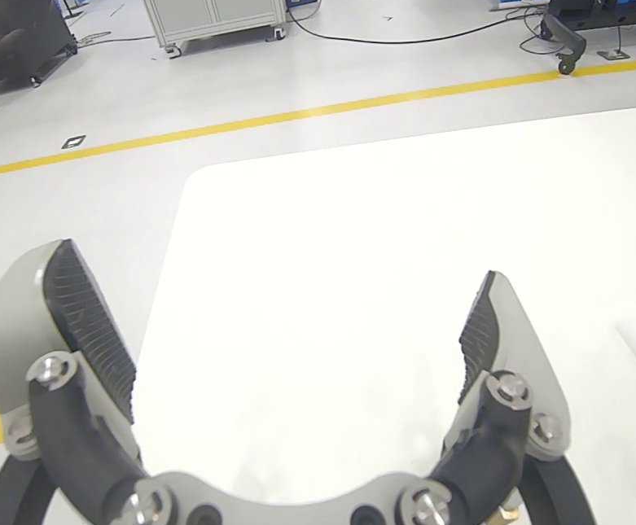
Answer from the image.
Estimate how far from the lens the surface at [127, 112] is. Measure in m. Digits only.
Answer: 2.28
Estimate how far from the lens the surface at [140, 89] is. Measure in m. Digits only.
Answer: 2.51
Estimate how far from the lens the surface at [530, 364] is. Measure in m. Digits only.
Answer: 0.10
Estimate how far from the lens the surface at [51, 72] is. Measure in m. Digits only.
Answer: 3.07
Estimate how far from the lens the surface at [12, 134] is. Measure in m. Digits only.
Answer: 2.32
